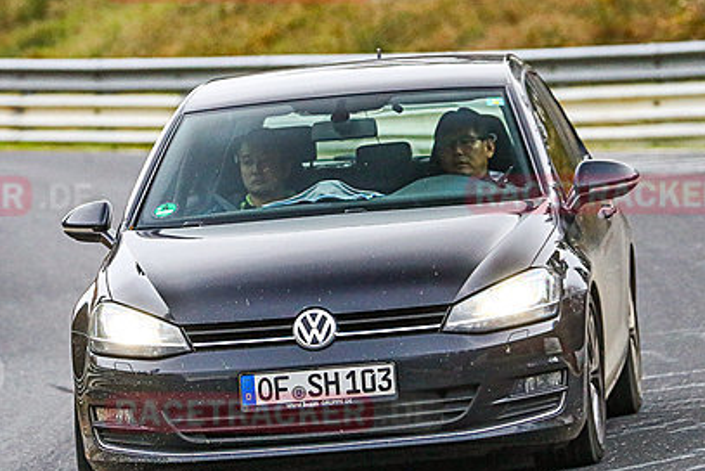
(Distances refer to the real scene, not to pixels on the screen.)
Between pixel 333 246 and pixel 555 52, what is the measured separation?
34.1 meters

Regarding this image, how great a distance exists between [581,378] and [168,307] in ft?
4.88

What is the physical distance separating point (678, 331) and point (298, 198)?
261 inches

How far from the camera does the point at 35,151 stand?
5244 centimetres

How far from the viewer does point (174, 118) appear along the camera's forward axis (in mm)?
18677

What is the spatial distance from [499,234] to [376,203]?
3.99 ft

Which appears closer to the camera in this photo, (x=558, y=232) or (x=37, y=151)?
(x=558, y=232)

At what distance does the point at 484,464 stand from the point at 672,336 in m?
6.67

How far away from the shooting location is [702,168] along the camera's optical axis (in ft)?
132

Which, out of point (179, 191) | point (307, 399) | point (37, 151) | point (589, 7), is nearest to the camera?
point (307, 399)

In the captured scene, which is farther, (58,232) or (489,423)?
(58,232)

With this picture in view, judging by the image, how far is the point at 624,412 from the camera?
738 inches

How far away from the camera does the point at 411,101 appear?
58.5 ft

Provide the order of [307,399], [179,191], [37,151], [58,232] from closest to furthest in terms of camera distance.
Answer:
[307,399]
[179,191]
[58,232]
[37,151]

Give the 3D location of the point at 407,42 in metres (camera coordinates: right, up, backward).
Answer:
(0.86, 3.01, -67.09)

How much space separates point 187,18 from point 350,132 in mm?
58913

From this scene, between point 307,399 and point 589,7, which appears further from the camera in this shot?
point 589,7

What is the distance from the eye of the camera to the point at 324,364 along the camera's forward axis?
1476 centimetres

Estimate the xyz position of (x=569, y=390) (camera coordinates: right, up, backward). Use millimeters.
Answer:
(763, -547, -15203)

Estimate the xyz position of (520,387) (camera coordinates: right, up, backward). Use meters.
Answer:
(0.58, -0.53, -14.98)

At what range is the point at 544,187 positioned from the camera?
1695 centimetres

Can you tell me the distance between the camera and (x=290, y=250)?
15686 mm

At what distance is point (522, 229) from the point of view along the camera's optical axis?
15881 millimetres
